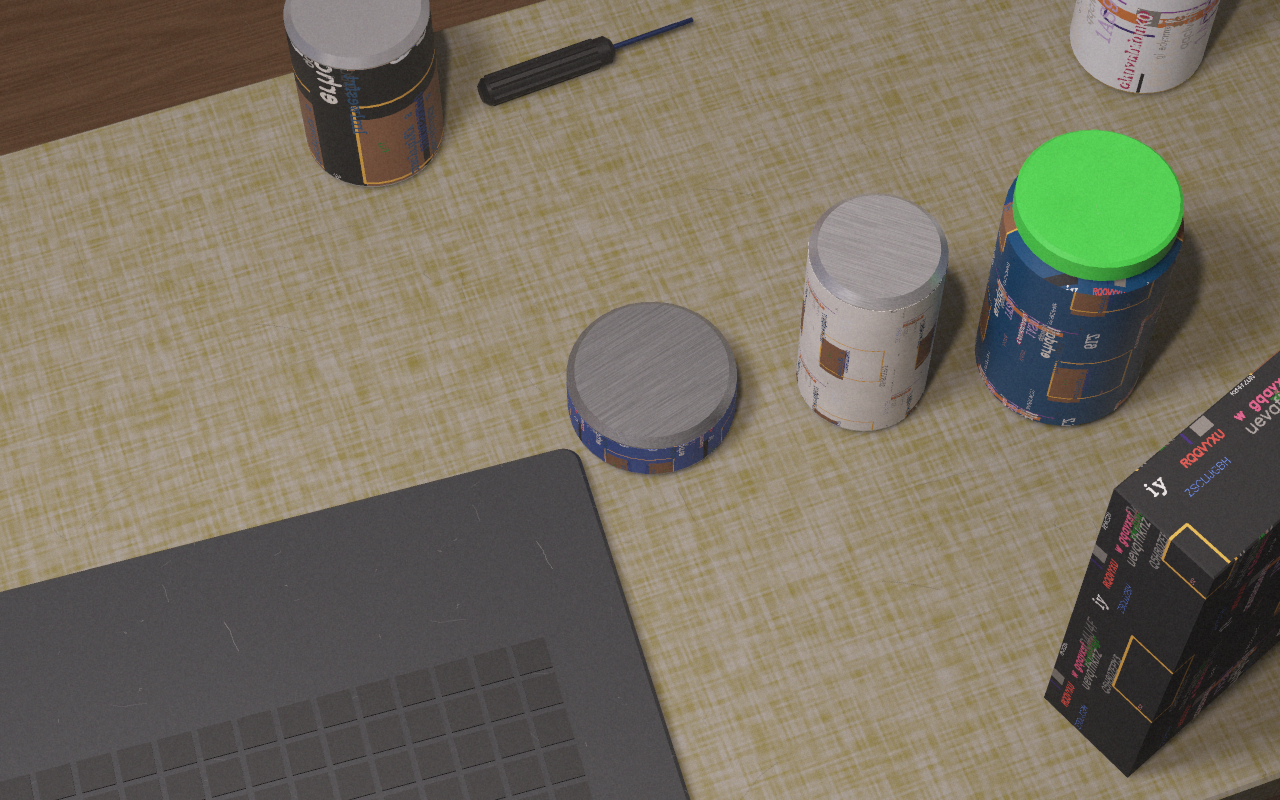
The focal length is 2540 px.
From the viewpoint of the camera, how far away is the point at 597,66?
1385mm

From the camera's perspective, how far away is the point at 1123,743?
1165 mm

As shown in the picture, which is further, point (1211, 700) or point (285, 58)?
point (285, 58)

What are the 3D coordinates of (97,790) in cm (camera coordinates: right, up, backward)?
(-25.0, -18.0, -117.1)

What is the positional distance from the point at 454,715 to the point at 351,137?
0.316 m

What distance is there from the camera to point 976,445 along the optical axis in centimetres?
127.5

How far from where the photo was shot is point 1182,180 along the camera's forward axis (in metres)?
1.357

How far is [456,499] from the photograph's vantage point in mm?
1247

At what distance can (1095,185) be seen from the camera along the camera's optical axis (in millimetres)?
1176

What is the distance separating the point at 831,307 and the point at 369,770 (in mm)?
305

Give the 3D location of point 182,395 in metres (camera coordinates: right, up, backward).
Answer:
(-0.233, 0.002, -1.291)

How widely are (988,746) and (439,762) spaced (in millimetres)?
258

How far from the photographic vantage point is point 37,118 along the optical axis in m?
2.353

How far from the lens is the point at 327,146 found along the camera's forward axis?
4.363ft

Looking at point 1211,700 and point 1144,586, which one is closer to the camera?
point 1144,586

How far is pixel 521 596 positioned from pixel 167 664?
17.1cm
